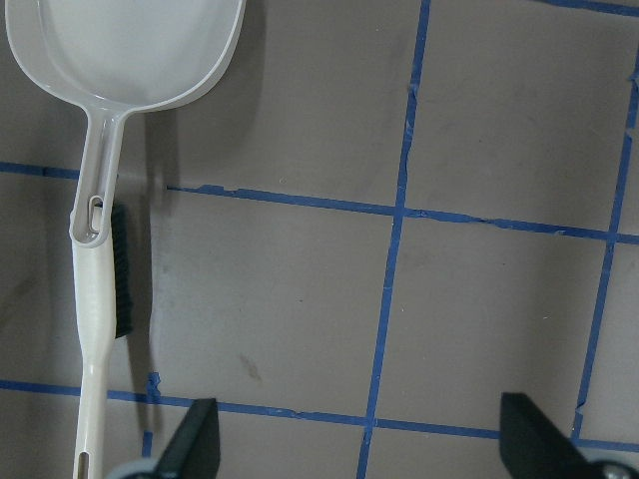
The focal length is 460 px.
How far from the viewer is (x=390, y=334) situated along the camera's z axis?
1.694 feet

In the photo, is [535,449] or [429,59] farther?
[429,59]

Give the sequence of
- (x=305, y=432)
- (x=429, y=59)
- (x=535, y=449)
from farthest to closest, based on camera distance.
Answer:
1. (x=305, y=432)
2. (x=429, y=59)
3. (x=535, y=449)

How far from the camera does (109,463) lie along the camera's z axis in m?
0.53

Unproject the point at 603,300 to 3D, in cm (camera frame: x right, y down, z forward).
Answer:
(31.5, 6.9, 51.7)

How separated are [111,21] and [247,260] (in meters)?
0.28

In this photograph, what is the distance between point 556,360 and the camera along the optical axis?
1.716 ft

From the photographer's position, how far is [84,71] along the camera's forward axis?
483 mm

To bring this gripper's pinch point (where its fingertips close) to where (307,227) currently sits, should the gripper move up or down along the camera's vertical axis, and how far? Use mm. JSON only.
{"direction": "up", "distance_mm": 71}

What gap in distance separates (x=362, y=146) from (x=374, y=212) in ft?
0.23

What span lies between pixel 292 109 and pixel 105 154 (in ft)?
0.62

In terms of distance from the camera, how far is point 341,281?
509 mm

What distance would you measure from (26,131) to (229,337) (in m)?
0.31

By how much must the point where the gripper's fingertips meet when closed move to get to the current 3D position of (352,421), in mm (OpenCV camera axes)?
(24, 149, 366)

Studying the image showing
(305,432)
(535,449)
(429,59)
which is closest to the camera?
(535,449)

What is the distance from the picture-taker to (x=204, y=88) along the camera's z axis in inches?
18.26

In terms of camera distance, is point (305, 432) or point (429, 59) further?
point (305, 432)

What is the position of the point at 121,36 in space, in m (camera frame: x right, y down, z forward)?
(-0.207, -0.210, 0.478)

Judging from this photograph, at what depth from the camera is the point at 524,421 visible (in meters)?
0.13

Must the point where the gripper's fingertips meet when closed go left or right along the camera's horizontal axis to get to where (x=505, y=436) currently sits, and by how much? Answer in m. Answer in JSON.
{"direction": "right", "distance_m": 0.044}

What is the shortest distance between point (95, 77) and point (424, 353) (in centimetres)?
46.2

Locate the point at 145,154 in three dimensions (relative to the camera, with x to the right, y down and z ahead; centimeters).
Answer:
(-18.7, -9.1, 49.2)

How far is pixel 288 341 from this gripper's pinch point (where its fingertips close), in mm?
363

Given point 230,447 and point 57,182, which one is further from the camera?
point 230,447

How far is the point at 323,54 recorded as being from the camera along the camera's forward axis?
48.4 centimetres

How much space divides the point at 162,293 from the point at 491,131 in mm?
396

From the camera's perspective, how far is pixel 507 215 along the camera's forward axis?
0.51 meters
